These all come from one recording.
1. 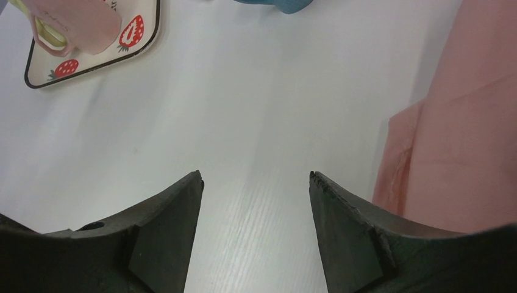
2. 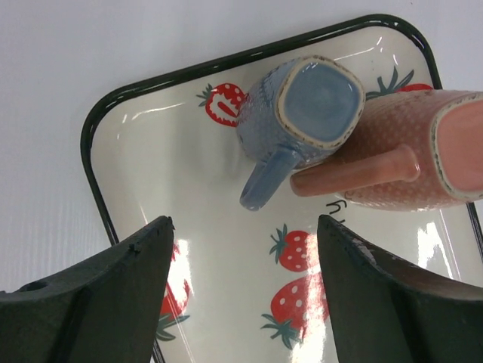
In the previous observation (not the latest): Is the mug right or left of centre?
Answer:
left
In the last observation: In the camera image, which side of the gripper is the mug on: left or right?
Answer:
right
